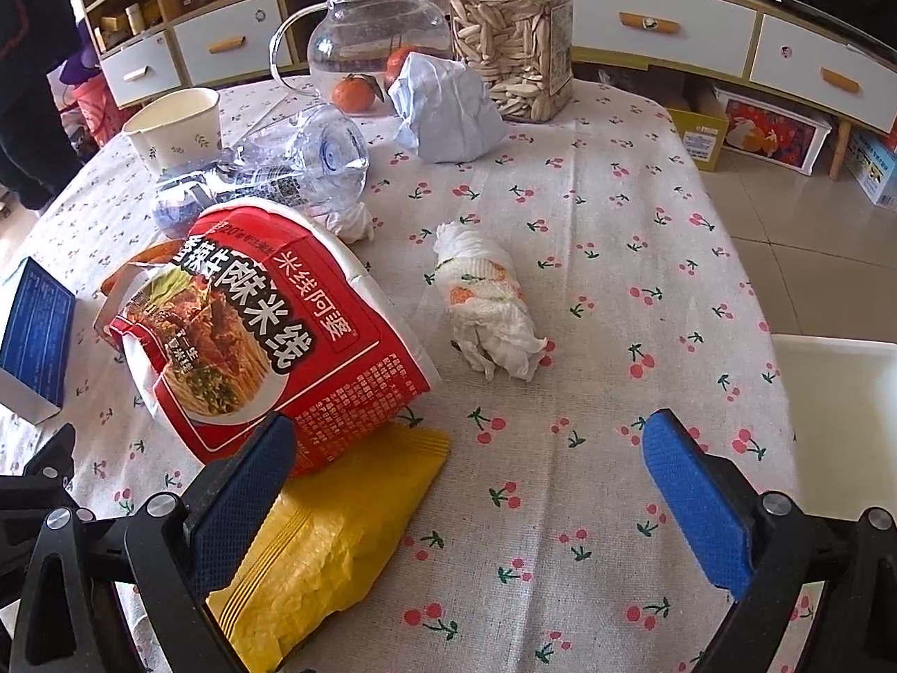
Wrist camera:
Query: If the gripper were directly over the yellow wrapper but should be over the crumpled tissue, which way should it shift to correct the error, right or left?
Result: Right
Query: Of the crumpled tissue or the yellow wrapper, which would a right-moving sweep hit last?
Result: The crumpled tissue
